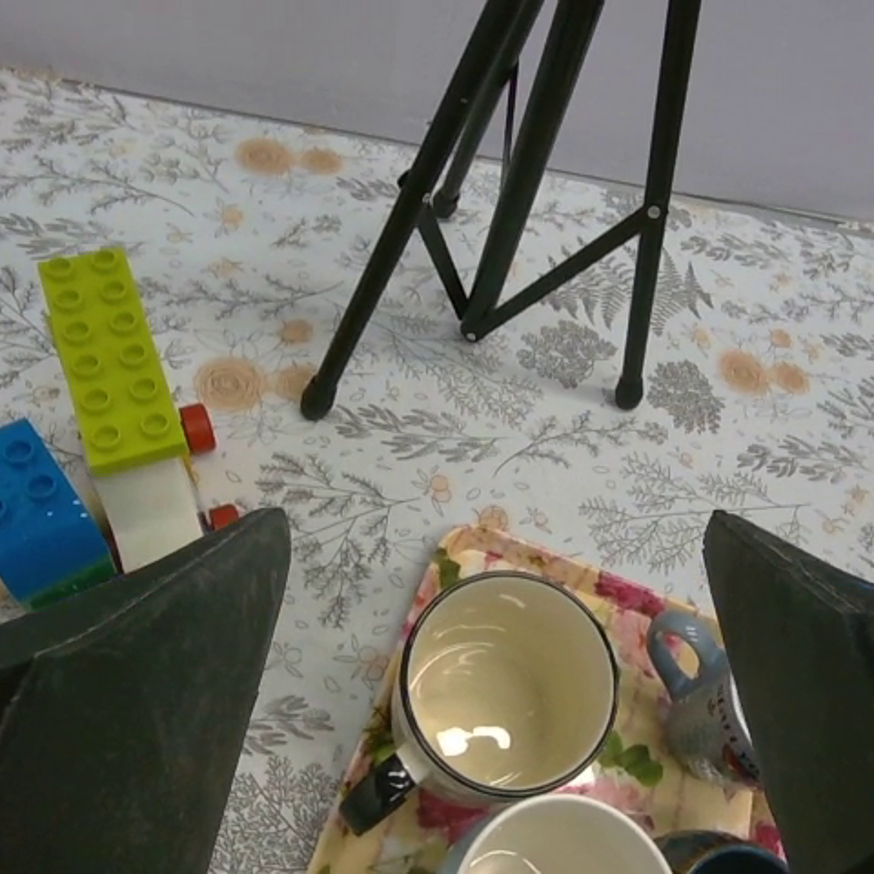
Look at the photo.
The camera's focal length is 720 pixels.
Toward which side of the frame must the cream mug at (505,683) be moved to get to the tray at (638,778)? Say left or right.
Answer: right
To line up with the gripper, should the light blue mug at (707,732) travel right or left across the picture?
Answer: left
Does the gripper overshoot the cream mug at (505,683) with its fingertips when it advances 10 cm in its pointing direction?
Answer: yes
